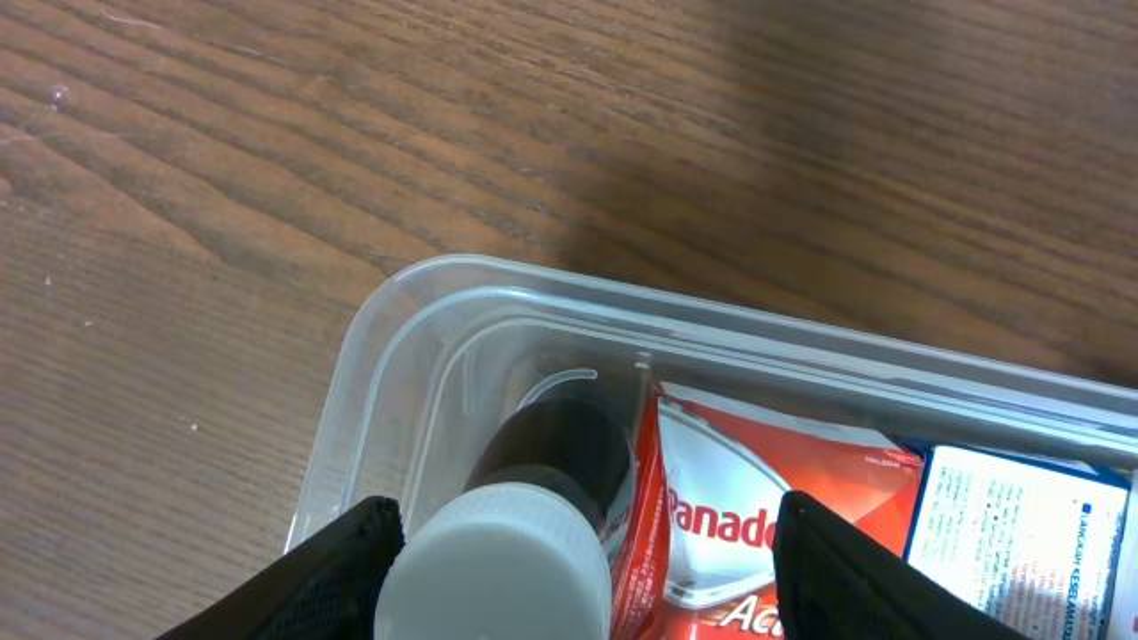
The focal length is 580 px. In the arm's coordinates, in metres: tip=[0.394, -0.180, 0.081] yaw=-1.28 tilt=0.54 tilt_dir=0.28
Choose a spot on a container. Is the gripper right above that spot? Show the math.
Container: pixel (480, 329)
Spot straight below the gripper: (567, 525)
Offset right in the image ≈ -0.029 m
Offset up in the image ≈ 0.039 m
Image right, in the arm's axes = (cos(yaw), sin(yaw)) = (cos(-1.28), sin(-1.28)) = (0.287, -0.958)
Image up, in the arm's axes = (-sin(yaw), cos(yaw)) = (0.958, 0.287)
Move = offset right * image right + offset up * image up = -0.029 * (0.287, -0.958) + 0.039 * (0.958, 0.287) = (0.029, 0.039) m
New position = tip + move = (0.394, -0.180) + (0.029, 0.039) = (0.423, -0.141) m
Length of the move = sqrt(0.029^2 + 0.039^2) = 0.049 m
Lined up (within 0.02 m)? 0.049 >= 0.02, so no
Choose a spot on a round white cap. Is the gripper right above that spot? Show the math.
Round white cap: pixel (500, 569)
Spot straight below the gripper: (567, 525)
Offset right in the image ≈ -0.008 m
Offset up in the image ≈ 0.002 m
Image right, in the arm's axes = (cos(yaw), sin(yaw)) = (cos(-1.28), sin(-1.28)) = (0.287, -0.958)
Image up, in the arm's axes = (-sin(yaw), cos(yaw)) = (0.958, 0.287)
Move = offset right * image right + offset up * image up = -0.008 * (0.287, -0.958) + 0.002 * (0.958, 0.287) = (0.000, 0.008) m
New position = tip + move = (0.394, -0.180) + (0.000, 0.008) = (0.394, -0.172) m
Length of the move = sqrt(0.000^2 + 0.008^2) = 0.008 m
Lined up (within 0.02 m)? 0.008 < 0.02, so yes
